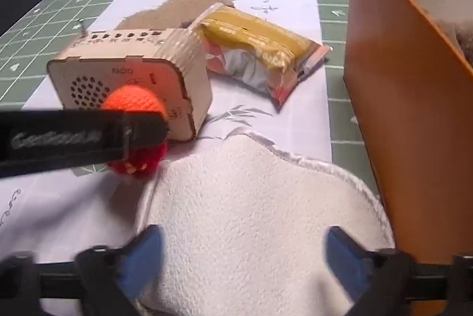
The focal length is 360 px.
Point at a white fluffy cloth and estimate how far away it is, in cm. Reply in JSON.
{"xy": [263, 224], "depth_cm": 18.9}
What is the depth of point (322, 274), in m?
0.18
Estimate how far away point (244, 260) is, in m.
0.17
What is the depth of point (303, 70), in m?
0.30
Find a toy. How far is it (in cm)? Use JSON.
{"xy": [131, 98], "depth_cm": 20.0}
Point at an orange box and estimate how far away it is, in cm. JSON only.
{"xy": [461, 183], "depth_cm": 11.7}
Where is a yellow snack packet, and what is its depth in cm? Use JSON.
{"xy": [246, 48], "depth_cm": 28.2}
